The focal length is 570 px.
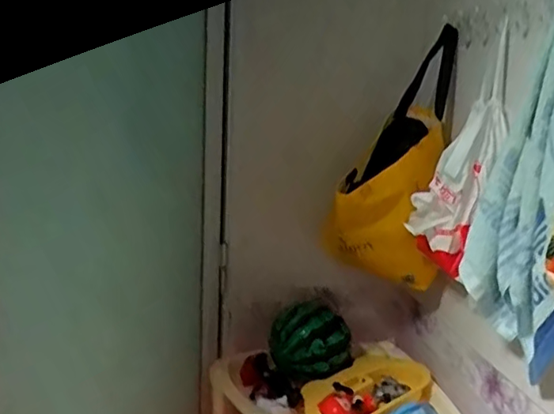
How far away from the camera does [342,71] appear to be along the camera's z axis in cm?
136.5

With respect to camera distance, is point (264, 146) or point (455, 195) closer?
point (455, 195)

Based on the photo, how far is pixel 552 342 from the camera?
68.5 centimetres

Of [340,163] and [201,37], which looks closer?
[201,37]

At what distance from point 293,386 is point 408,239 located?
0.330 meters

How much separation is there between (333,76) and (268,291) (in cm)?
52.8

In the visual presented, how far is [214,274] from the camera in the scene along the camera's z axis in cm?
109.3

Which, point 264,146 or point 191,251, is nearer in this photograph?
point 191,251

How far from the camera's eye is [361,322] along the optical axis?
1268 millimetres

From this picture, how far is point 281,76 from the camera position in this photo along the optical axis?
120.6 cm

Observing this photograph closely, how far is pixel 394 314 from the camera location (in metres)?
1.273

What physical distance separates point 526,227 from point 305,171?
645mm

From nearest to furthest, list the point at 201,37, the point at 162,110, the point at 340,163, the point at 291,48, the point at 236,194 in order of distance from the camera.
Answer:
the point at 162,110
the point at 201,37
the point at 236,194
the point at 291,48
the point at 340,163

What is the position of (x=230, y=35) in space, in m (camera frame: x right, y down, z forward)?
(-0.084, -0.311, 1.039)

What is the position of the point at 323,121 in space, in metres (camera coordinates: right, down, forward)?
(0.107, -0.199, 1.329)

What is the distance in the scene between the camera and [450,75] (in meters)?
0.997

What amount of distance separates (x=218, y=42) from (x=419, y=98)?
36.9 cm

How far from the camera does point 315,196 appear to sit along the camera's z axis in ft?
4.316

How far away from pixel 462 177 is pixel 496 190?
9.4cm

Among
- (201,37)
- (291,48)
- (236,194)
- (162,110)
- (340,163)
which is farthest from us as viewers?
(340,163)

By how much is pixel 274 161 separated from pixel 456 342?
1.647 feet

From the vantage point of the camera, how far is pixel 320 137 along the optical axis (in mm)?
1328

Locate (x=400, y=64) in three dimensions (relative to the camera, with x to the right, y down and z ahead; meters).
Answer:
(0.319, -0.371, 1.487)
